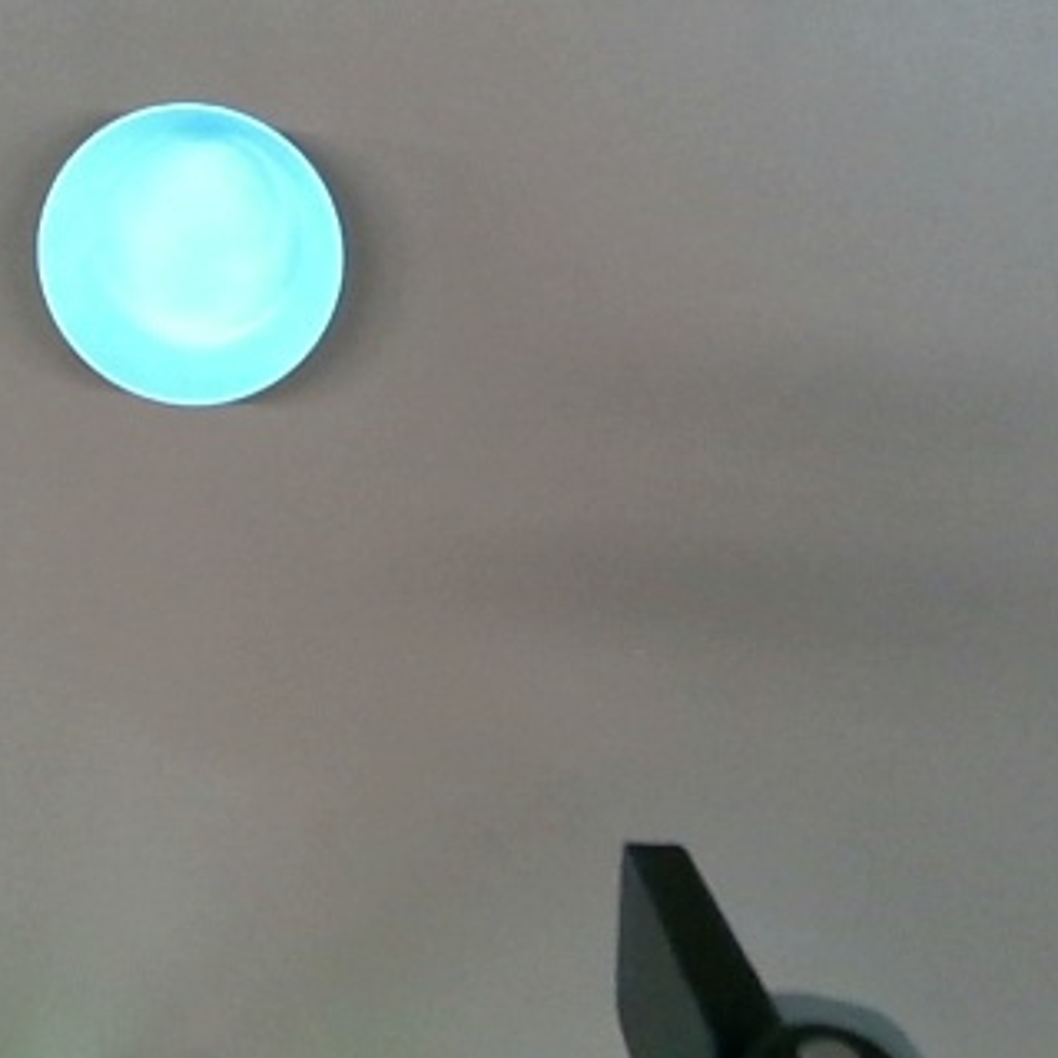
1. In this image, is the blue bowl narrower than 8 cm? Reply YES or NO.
NO
